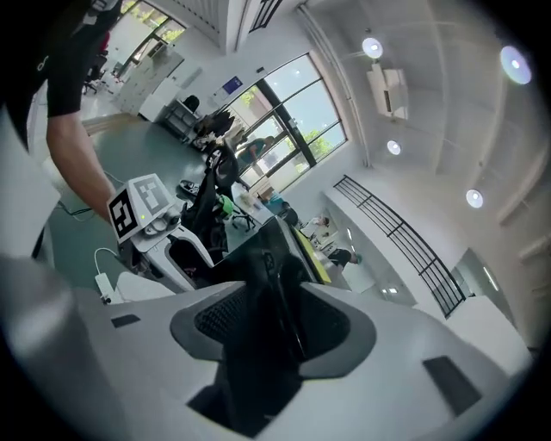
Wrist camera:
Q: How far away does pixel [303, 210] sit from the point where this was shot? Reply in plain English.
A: Along the camera's viewing axis, pixel [303, 210] is 5.380 m out.
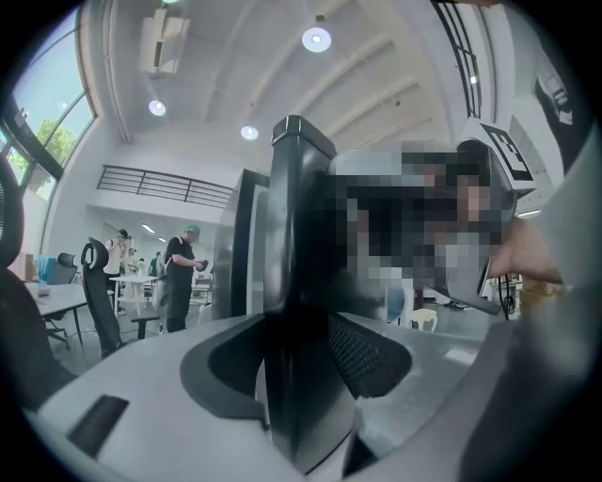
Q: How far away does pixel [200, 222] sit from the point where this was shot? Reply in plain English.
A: Along the camera's viewing axis, pixel [200, 222] is 3.566 m out.
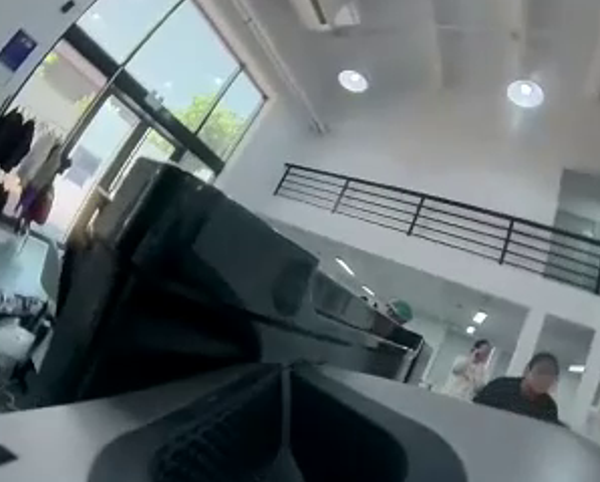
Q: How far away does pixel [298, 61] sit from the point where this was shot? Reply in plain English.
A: Along the camera's viewing axis, pixel [298, 61] is 5.133 m out.
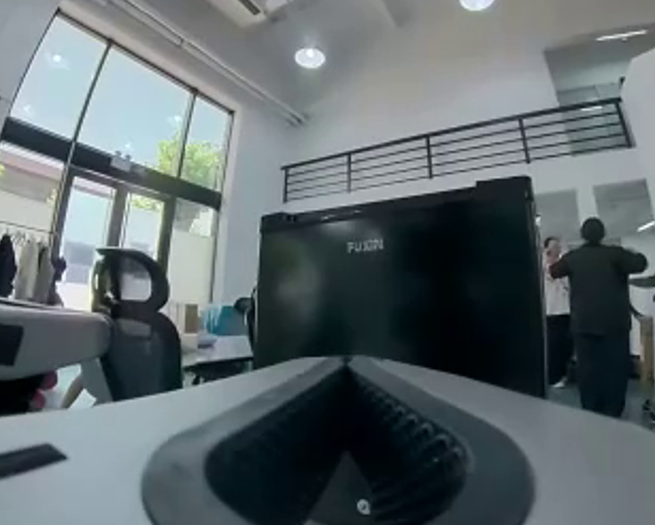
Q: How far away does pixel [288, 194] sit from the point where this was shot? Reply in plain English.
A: Along the camera's viewing axis, pixel [288, 194] is 6.021 m out.
